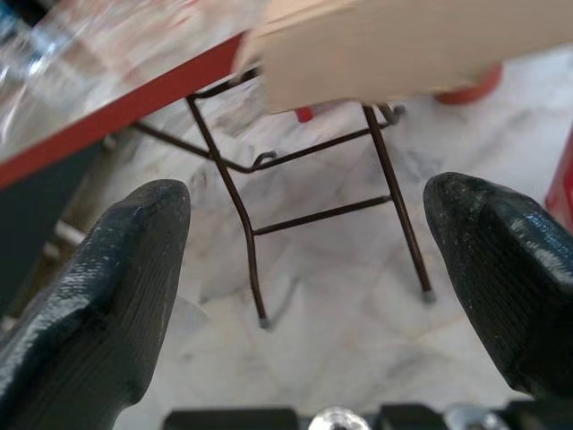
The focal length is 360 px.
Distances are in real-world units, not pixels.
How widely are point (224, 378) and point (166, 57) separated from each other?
33.95 inches

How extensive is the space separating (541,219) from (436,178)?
3.4cm

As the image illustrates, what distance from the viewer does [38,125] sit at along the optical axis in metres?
0.240

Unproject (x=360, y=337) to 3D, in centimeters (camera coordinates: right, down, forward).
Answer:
(16.7, 27.4, 80.5)

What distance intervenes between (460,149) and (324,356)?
607 millimetres

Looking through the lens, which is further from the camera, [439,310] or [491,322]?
[439,310]

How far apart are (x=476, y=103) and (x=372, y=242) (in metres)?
0.476

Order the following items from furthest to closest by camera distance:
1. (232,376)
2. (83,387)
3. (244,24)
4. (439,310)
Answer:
(232,376)
(439,310)
(244,24)
(83,387)

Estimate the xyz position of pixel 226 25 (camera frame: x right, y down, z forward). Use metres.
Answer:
(-0.031, -0.100, 0.192)

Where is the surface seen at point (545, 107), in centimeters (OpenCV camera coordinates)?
(62.3, -25.3, 85.8)

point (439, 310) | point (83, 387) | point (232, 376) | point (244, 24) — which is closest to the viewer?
point (83, 387)

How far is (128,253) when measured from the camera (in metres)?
0.061

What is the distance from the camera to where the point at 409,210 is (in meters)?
0.894

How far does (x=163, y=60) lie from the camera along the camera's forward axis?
0.677 ft

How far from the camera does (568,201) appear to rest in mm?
631

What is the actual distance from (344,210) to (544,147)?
0.474 meters

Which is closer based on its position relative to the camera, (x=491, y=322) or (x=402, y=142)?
(x=491, y=322)

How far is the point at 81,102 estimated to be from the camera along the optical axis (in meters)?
0.224

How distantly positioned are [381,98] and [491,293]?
0.061 m

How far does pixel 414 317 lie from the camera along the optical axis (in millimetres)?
775

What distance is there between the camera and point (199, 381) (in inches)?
36.84

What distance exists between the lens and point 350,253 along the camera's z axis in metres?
0.911

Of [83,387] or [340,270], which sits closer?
[83,387]
